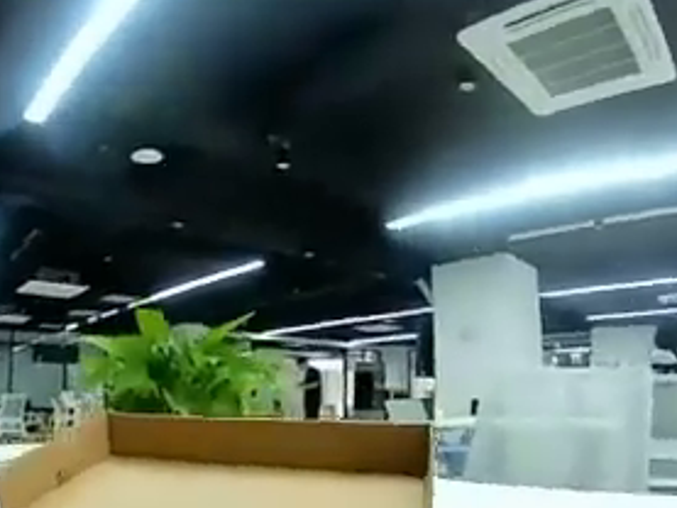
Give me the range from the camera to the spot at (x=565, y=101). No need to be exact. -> approx. 2.6 m
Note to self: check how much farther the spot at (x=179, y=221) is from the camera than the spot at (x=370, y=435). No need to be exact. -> approx. 3.9 m
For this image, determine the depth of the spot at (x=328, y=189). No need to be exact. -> approx. 4.1 m
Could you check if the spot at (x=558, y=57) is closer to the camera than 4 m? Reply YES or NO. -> YES
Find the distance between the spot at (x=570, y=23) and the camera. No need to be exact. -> approx. 2.0 m
